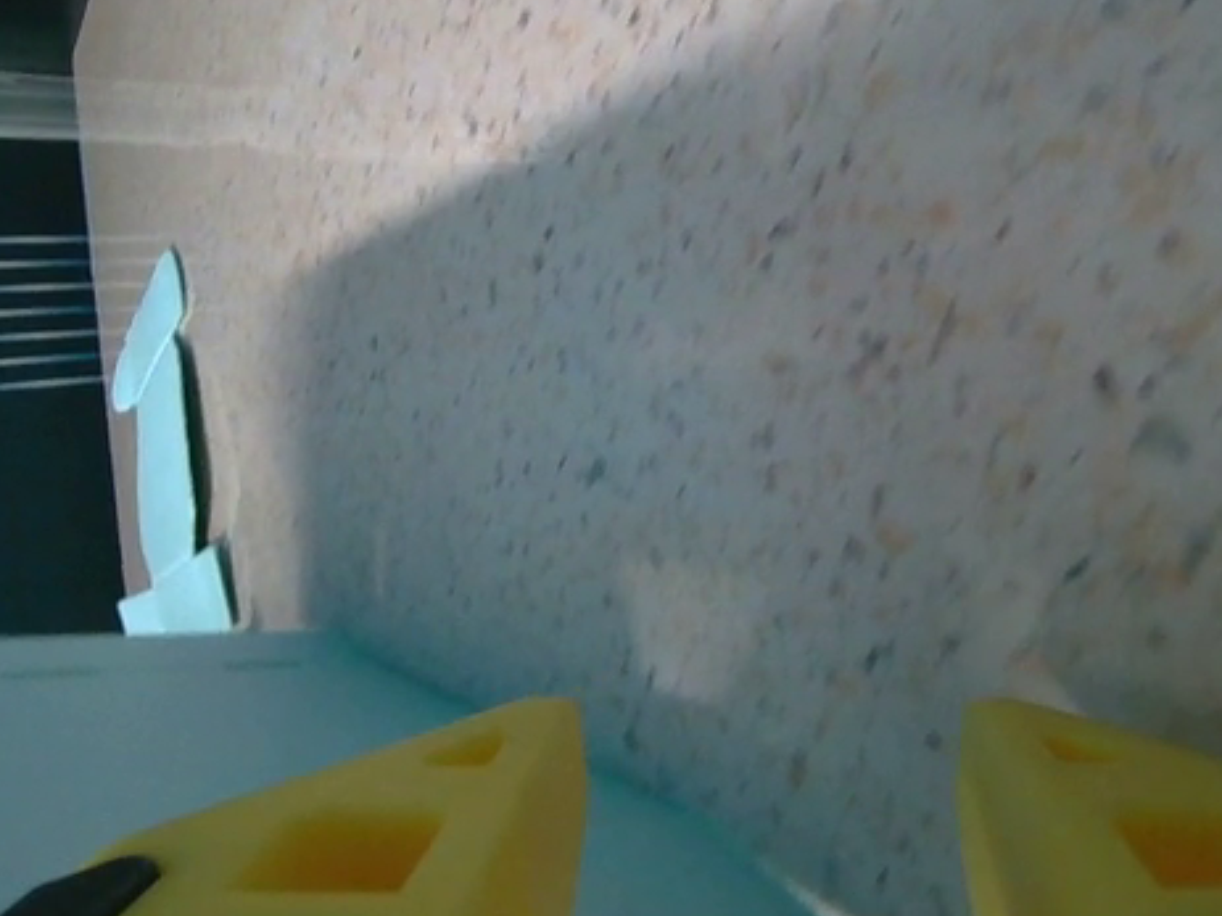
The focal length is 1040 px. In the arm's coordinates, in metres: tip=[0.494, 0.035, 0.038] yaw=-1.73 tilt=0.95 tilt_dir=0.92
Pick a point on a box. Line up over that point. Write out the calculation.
Box: at (143, 737)
Going straight down, the gripper lands at: (965, 676)
Gap right in the image ≈ -0.152 m
Gap up in the image ≈ -0.043 m
Image right, in the arm's axes = (cos(yaw), sin(yaw)) = (cos(-1.73), sin(-1.73)) = (-0.159, -0.987)
Image up, in the arm's axes = (-sin(yaw), cos(yaw)) = (0.987, -0.159)
Move = gap right * image right + gap up * image up = -0.152 * (-0.159, -0.987) + (-0.043) * (0.987, -0.159) = (-0.018, 0.157) m
Goal = tip + move = (0.494, 0.035) + (-0.018, 0.157) = (0.476, 0.192) m
Length of the move = sqrt((-0.018)^2 + 0.157^2) = 0.158 m
Already lined up (within 0.02 m)? 0.158 >= 0.02, so no
